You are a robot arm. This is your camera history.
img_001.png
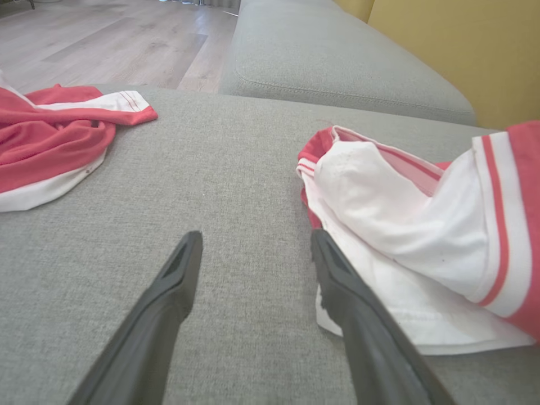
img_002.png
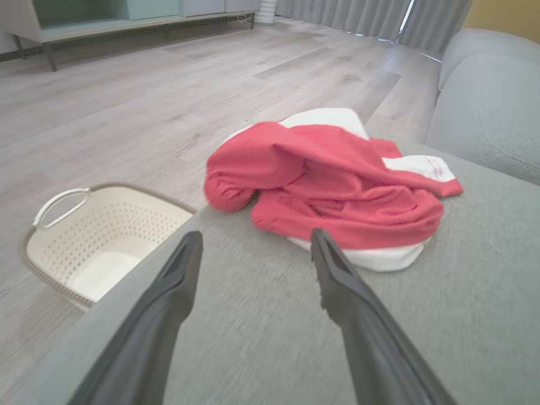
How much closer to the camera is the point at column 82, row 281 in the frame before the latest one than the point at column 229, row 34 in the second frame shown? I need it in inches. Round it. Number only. 90
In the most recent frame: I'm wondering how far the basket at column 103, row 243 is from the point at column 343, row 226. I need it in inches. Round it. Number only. 23
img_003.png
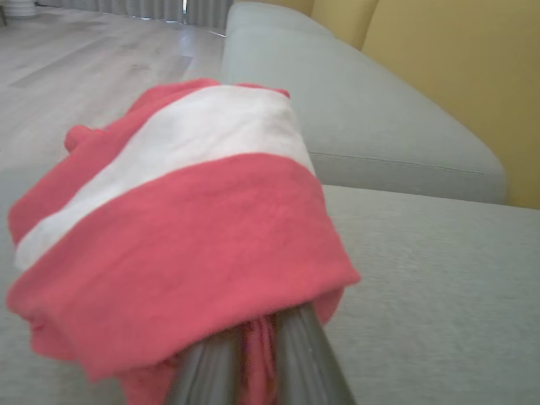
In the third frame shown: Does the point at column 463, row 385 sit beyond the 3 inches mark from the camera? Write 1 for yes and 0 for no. 1
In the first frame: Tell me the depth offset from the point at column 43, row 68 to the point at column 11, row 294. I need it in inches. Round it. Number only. -44
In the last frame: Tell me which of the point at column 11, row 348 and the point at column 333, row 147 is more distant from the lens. point at column 333, row 147
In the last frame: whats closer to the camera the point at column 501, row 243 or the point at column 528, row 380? point at column 528, row 380
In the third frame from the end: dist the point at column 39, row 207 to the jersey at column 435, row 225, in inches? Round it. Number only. 10
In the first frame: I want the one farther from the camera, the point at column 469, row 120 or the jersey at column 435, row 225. point at column 469, row 120
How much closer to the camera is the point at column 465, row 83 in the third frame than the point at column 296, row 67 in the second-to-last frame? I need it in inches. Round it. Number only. 46
